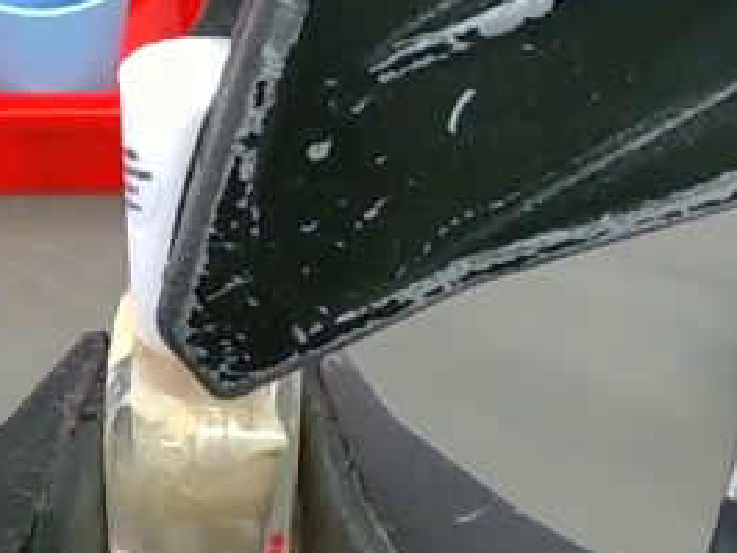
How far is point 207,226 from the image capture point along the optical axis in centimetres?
9.7

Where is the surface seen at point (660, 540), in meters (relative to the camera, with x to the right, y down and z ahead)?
(0.126, 0.116, 0.511)

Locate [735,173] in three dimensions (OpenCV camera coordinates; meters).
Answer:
(0.031, -0.009, 0.097)

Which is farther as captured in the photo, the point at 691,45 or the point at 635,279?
the point at 635,279

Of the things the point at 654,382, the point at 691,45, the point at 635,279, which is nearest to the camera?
the point at 691,45

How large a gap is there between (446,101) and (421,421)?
0.440 m

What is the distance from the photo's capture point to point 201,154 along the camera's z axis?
0.095 metres

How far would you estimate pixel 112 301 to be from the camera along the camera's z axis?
0.534 m

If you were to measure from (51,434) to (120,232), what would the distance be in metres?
0.471

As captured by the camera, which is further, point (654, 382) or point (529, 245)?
point (654, 382)

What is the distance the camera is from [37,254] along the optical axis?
1.783 feet

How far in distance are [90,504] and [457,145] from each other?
4.7cm

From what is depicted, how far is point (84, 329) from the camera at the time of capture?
521 mm

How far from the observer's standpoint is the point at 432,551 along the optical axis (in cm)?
8.1

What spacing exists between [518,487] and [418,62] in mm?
443

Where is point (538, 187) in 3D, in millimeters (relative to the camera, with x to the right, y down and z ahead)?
(15, -8, 100)

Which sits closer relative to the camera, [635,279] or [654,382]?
[654,382]

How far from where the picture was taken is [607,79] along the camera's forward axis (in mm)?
95

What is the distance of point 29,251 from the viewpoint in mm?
542

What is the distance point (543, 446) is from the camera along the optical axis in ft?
1.742

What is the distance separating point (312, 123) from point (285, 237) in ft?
0.039

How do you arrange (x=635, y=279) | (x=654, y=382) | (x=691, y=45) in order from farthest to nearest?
1. (x=635, y=279)
2. (x=654, y=382)
3. (x=691, y=45)

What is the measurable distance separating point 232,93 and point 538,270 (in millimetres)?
516
